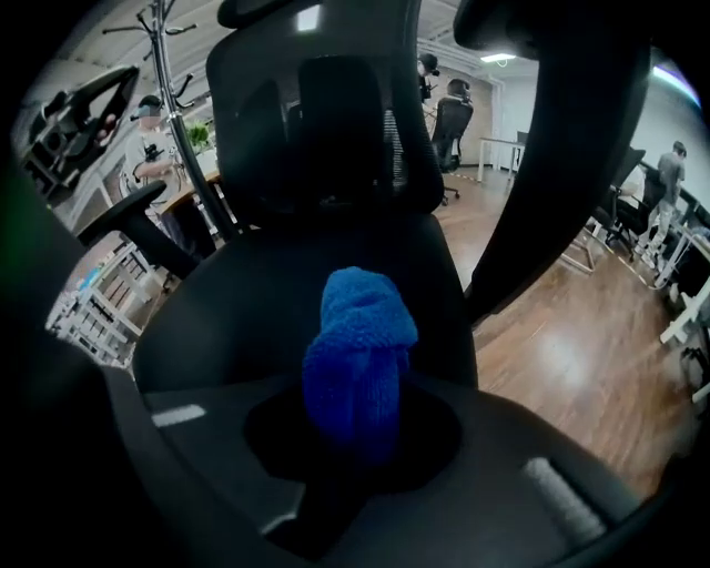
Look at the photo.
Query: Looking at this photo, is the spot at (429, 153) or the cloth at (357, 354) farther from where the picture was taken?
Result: the spot at (429, 153)
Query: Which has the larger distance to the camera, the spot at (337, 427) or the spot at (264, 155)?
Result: the spot at (264, 155)
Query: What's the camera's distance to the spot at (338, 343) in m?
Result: 0.066 m
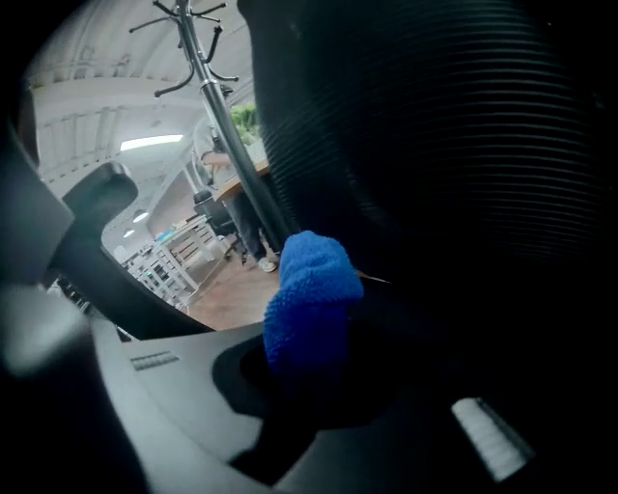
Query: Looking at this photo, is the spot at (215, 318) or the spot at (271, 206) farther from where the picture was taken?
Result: the spot at (215, 318)
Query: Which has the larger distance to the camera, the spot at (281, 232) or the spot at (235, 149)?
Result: the spot at (281, 232)
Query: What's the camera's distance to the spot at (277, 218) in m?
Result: 0.383 m
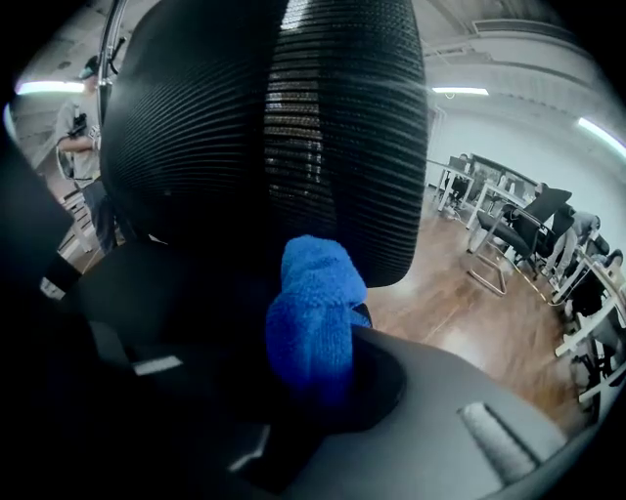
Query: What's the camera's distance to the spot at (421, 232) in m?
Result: 1.327 m
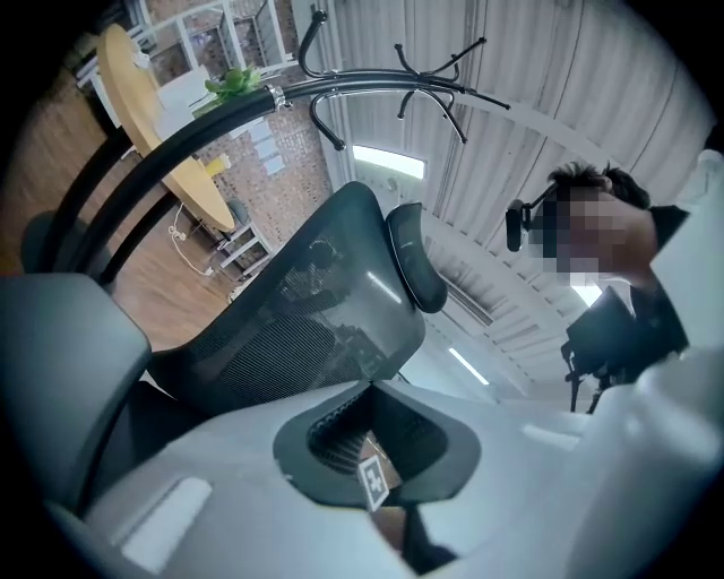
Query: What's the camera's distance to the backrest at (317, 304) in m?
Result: 0.261 m
